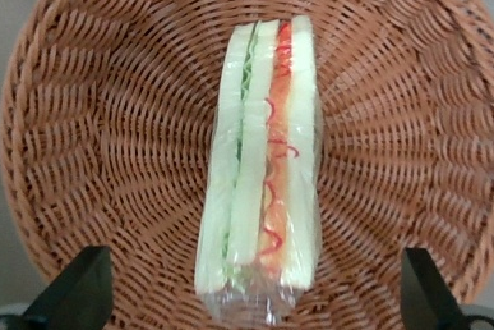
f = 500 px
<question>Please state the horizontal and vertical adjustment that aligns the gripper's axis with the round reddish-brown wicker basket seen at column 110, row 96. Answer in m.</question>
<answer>0.106 to the left, 0.027 up</answer>
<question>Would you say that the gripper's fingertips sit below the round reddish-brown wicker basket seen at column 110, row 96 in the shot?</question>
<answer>yes</answer>
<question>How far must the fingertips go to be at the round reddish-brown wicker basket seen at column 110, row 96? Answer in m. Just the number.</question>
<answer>0.192</answer>
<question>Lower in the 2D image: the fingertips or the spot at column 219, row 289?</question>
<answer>the spot at column 219, row 289</answer>
